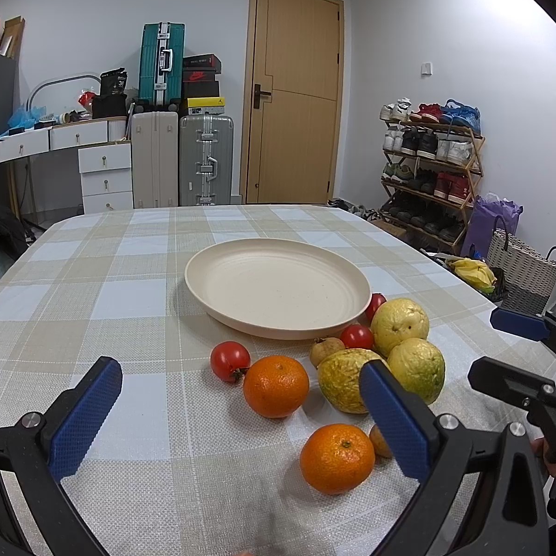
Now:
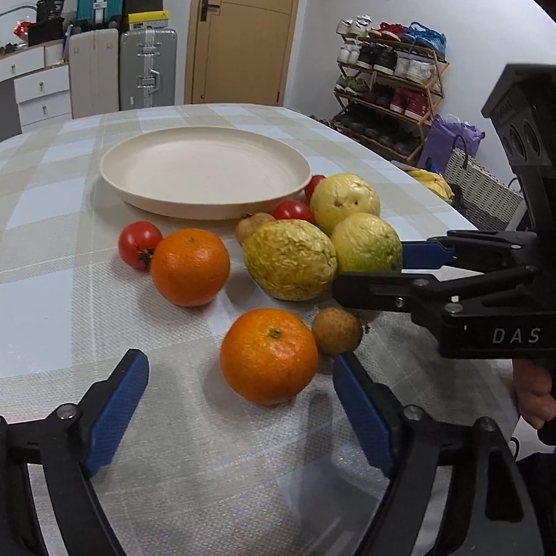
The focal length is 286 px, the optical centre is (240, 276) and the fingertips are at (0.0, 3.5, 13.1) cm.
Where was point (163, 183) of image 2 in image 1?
[241, 298]
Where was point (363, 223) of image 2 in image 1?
[415, 349]
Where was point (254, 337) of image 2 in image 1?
[331, 447]
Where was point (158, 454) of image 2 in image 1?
[244, 529]
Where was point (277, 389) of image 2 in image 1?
[344, 484]
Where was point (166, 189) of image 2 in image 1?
[246, 308]
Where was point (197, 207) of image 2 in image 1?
[278, 331]
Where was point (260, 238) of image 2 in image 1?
[334, 366]
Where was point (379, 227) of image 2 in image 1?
[428, 352]
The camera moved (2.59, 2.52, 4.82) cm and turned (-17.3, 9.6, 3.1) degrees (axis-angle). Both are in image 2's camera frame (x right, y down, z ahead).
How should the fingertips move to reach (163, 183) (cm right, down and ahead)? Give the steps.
Match in image 1: (241, 298)
Lens distortion: too large to triangulate
Estimated depth ≈ 30.2 cm
Right of the camera ≈ -8.7 cm
Down from the camera ≈ -10.6 cm
Offset = (right, down, depth) - fingertips = (-8.7, -10.6, 30.2) - (0.0, 3.5, 13.1) = (-8.7, -14.1, 17.1) cm
Between the fingers? no
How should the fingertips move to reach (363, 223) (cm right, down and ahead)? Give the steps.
Match in image 1: (415, 349)
Lens distortion: too large to triangulate
Estimated depth ≈ 16.9 cm
Right of the camera ≈ 7.9 cm
Down from the camera ≈ -3.4 cm
Offset = (right, down, depth) - fingertips = (7.9, -3.4, 16.9) - (0.0, 3.5, 13.1) = (7.9, -6.9, 3.8) cm
Between the fingers? no
